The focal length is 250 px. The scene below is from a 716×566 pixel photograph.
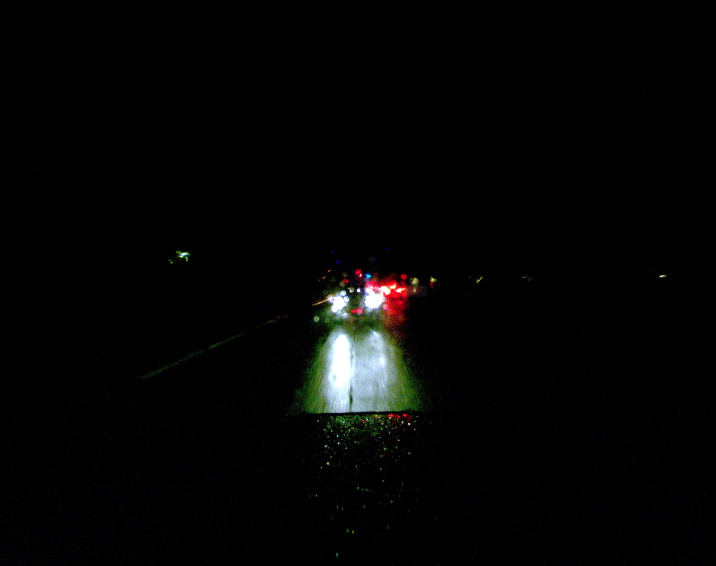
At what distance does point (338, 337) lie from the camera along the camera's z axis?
828cm

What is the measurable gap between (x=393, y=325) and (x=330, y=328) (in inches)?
101

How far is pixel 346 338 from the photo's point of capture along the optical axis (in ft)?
26.3

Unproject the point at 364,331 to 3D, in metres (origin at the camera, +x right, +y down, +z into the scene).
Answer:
(0.20, 1.67, 9.28)

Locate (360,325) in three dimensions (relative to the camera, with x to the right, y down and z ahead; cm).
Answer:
(5, 166, 1053)

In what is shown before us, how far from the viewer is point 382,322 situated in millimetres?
11305

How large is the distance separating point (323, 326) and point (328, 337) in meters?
2.27

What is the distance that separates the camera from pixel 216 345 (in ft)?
23.7

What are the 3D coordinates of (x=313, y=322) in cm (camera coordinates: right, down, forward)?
(-218, 174, 1185)

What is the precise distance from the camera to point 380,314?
46.1 feet

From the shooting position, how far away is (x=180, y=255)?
33417 millimetres

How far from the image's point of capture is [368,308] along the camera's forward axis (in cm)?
1158

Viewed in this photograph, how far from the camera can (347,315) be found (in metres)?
10.6

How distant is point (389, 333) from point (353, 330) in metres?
1.49

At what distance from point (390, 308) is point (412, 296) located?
49.2 ft

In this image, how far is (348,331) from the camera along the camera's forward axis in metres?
9.34
